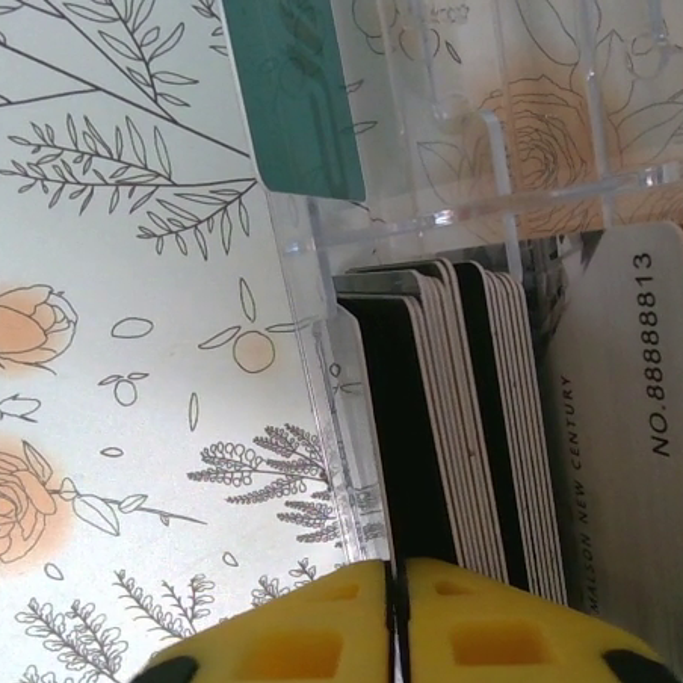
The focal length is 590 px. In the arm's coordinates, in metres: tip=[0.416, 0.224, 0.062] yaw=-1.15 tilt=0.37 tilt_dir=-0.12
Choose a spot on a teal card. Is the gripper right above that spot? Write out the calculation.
Teal card: at (298, 91)
Where the gripper would land: (354, 489)
Offset right in the image ≈ -0.010 m
Offset up in the image ≈ 0.086 m
Image right, in the arm's axes = (cos(yaw), sin(yaw)) = (cos(-1.15), sin(-1.15)) = (0.408, -0.913)
Image up, in the arm's axes = (-sin(yaw), cos(yaw)) = (0.913, 0.408)
Move = offset right × image right + offset up × image up = -0.010 × (0.408, -0.913) + 0.086 × (0.913, 0.408) = (0.074, 0.044) m
New position = tip + move = (0.416, 0.224) + (0.074, 0.044) = (0.490, 0.268) m
Length of the move = √(0.074² + 0.044²) = 0.086 m
Lined up (within 0.02 m)? 0.086 ≥ 0.02, so no
